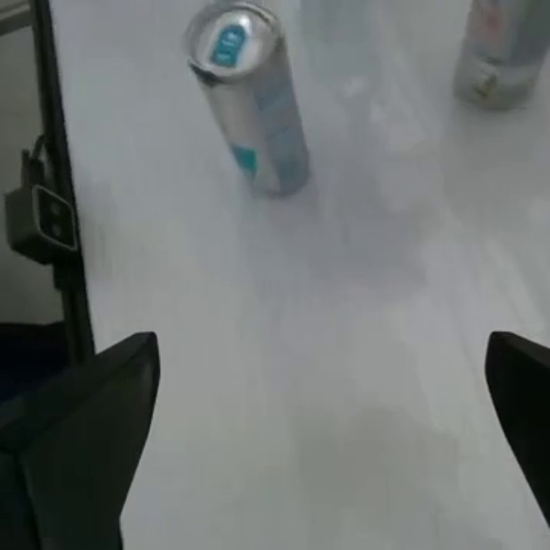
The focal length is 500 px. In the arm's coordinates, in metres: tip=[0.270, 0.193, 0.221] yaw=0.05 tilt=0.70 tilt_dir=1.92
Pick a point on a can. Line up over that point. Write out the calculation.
Can: pixel (232, 37)
Where the gripper would land: (382, 406)
Gap right in the picture ≈ -0.061 m
Gap up in the picture ≈ 0.183 m
Picture right, in the arm's axes = (cos(yaw), sin(yaw)) = (cos(0.05), sin(0.05)) = (0.999, 0.050)
Picture up, in the arm's axes = (-sin(yaw), cos(yaw)) = (-0.050, 0.999)
Move = gap right × picture right + gap up × picture up = -0.061 × (0.999, 0.050) + 0.183 × (-0.050, 0.999) = (-0.070, 0.180) m
Goal = tip + move = (0.270, 0.193) + (-0.070, 0.180) = (0.200, 0.373) m
Distance to move = √((-0.070)² + 0.180²) = 0.193 m
Lined up to begin with (within 0.02 m)? 0.193 ≥ 0.02, so no
